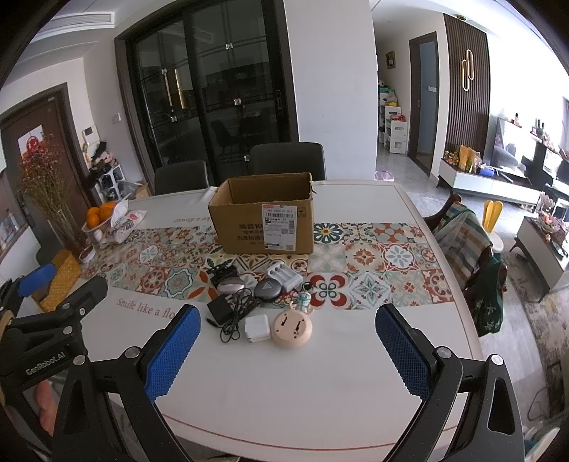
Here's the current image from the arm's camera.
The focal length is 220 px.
Estimate the real-world distance between the spot at pixel [191, 95] and the spot at pixel [425, 206].
=> roughly 98.0 inches
Work out how far the spot at pixel [425, 206] is from the camera's viewpoint.
=> roughly 77.1 inches
Next: the spot at pixel [403, 213] or the spot at pixel [267, 166], which is closer to the camera?
=> the spot at pixel [403, 213]
How far is the spot at pixel [191, 95] from where the picture was taken?
=> roughly 56.0 inches
What's the z-distance of the spot at pixel [267, 273] from the camera?
=> roughly 19.2 inches
Which sits further from the lens, the spot at pixel [260, 368] or the spot at pixel [383, 138]?
=> the spot at pixel [383, 138]
